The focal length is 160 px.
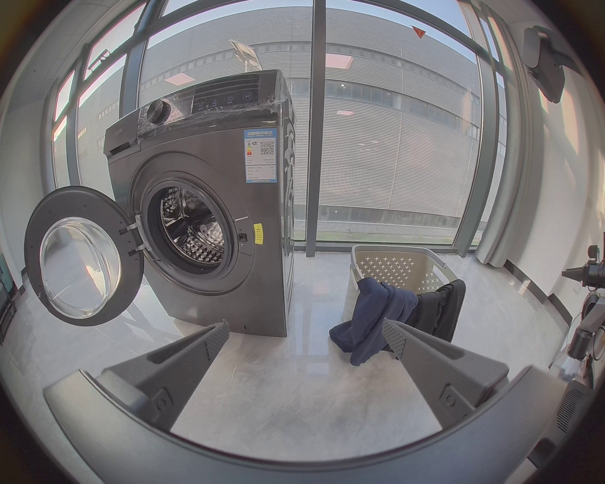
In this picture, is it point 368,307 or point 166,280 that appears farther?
point 166,280

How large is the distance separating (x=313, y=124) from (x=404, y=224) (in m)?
1.041

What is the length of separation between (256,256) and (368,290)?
30.9cm

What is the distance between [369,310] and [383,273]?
1.088ft

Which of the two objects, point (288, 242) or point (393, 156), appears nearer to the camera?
point (288, 242)

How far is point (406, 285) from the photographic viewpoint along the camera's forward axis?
68.7 centimetres

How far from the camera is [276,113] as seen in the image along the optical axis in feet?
0.862

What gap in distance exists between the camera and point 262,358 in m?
0.537

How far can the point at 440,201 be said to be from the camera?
111.8 centimetres

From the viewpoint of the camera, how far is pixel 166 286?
0.509 m

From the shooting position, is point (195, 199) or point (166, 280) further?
point (195, 199)

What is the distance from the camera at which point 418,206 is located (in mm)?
1150

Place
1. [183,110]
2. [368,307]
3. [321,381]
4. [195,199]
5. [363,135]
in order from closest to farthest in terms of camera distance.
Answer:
[183,110], [368,307], [321,381], [195,199], [363,135]

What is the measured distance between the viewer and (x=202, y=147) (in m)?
0.292

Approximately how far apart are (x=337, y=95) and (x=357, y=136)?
0.997ft

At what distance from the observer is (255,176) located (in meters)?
0.323

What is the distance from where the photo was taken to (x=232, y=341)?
0.585m

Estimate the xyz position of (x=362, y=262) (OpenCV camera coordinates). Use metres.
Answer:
(0.248, 0.090, 0.646)

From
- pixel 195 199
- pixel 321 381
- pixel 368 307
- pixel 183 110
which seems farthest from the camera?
pixel 195 199

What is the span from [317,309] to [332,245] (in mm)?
571

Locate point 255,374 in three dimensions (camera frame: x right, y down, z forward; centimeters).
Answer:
(-16.8, 48.3, 47.8)

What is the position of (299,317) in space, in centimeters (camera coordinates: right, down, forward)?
(-1.4, 35.7, 72.1)

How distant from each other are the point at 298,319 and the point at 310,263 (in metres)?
0.450
